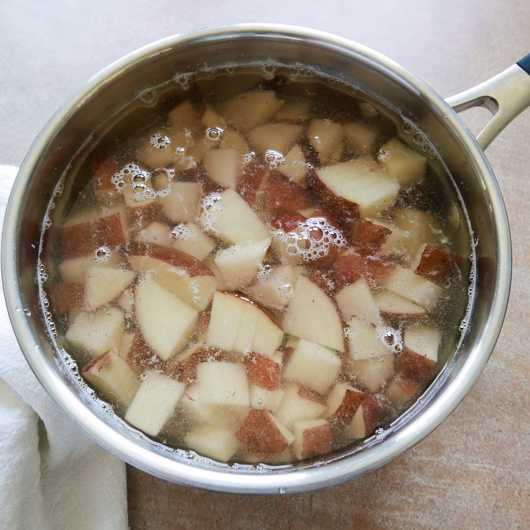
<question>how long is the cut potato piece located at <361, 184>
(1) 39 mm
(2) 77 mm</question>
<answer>(1) 39 mm</answer>
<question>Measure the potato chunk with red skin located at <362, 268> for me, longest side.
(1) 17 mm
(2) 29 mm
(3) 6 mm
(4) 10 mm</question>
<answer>(2) 29 mm</answer>
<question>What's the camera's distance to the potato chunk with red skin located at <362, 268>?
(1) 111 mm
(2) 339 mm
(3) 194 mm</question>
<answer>(2) 339 mm</answer>
